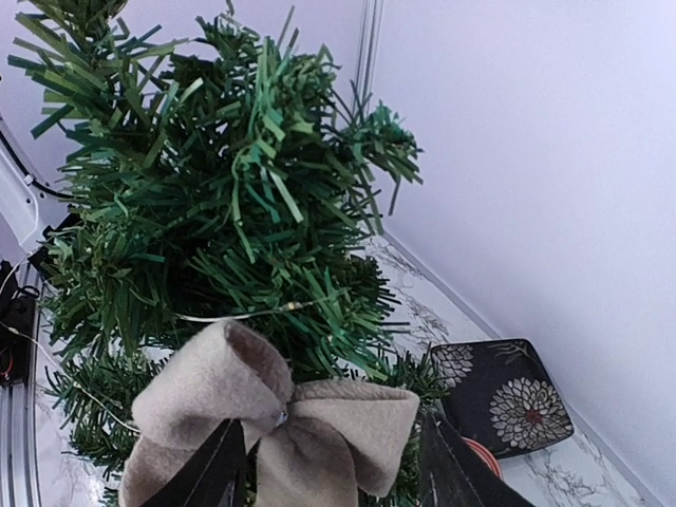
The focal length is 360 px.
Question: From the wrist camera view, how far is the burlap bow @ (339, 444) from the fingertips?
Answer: 0.4 cm.

